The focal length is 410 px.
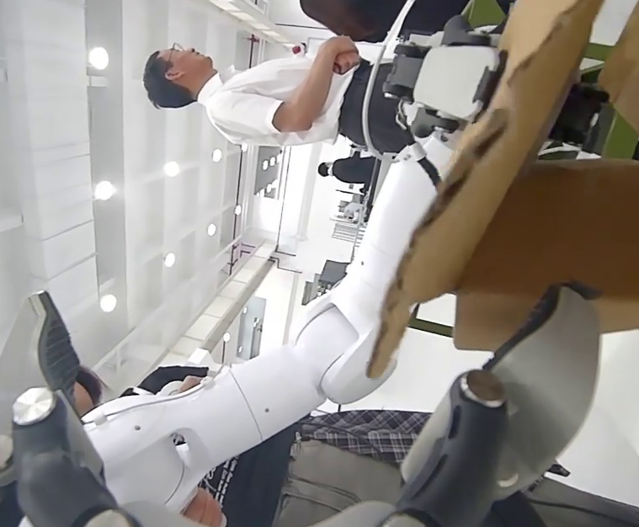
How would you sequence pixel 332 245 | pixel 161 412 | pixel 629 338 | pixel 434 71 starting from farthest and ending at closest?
pixel 332 245
pixel 629 338
pixel 161 412
pixel 434 71

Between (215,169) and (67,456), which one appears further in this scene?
(215,169)

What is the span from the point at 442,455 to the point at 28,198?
16.885ft

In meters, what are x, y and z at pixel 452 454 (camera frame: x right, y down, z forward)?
(0.023, 0.033, 0.070)

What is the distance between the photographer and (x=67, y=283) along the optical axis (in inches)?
174.95

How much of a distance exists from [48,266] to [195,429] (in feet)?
15.91

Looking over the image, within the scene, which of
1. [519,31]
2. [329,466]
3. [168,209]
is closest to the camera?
[519,31]

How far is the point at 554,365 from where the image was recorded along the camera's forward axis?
0.08m

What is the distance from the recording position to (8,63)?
3.69 m

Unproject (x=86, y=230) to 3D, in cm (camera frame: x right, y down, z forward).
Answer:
(-288.3, -42.1, 459.5)

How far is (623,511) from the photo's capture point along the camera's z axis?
624 millimetres

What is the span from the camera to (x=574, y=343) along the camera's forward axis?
8.5 cm

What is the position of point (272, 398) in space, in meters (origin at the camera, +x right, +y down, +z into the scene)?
(-0.051, 0.137, 0.404)

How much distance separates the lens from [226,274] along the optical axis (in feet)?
23.77

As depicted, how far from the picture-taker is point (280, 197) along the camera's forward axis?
6.80 meters

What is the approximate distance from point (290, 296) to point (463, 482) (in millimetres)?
6899

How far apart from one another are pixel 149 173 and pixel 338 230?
2998mm

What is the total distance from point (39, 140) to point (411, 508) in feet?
16.80

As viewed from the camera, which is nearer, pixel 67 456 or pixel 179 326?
pixel 67 456

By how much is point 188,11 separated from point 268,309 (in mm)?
4832

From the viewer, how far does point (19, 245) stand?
4.08 m

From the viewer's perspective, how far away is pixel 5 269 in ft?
12.99

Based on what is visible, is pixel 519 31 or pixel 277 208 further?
pixel 277 208
